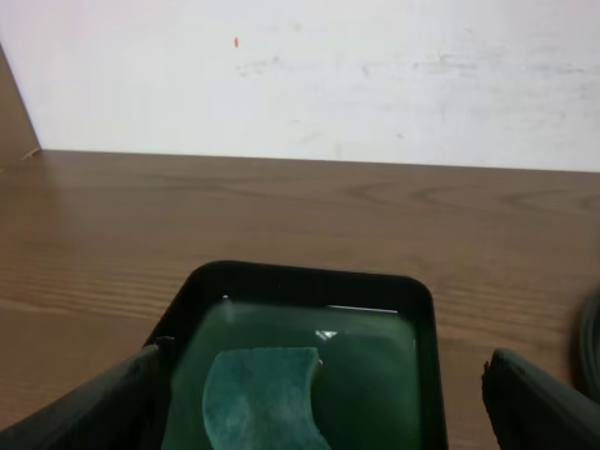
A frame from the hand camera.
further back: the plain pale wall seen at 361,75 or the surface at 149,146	the surface at 149,146
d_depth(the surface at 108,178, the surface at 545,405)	52.5cm
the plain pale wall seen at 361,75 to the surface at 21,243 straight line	45.0cm
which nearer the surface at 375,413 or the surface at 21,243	the surface at 375,413
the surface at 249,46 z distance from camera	54.9cm
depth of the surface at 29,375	30.0cm
